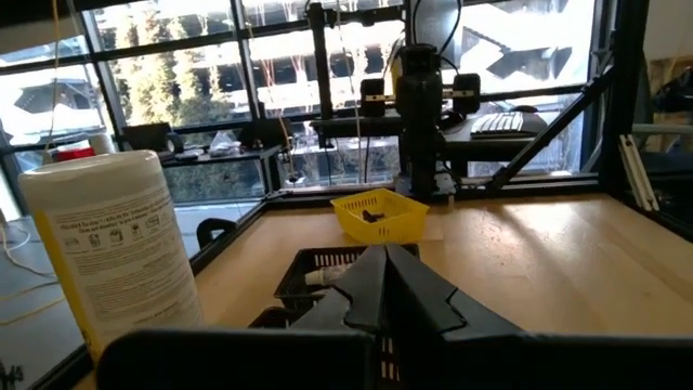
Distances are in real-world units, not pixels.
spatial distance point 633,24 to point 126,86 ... 12.9 ft
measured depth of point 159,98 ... 11.1 ft
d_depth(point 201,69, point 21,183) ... 9.8 ft
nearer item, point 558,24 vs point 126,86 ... point 558,24
